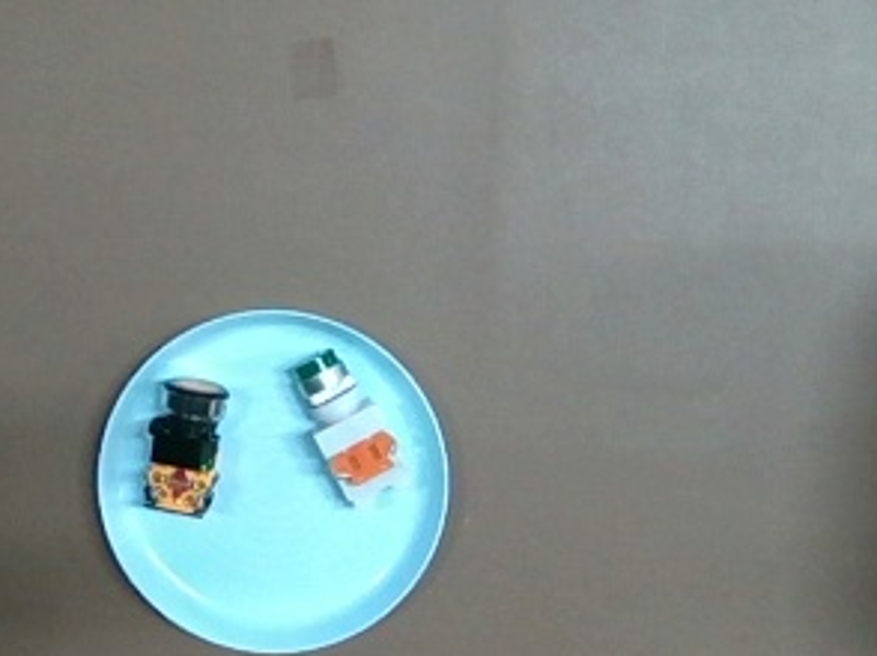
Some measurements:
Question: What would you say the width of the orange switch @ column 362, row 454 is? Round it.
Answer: Around 4cm.

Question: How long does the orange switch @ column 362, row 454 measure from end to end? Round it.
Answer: Around 8cm.

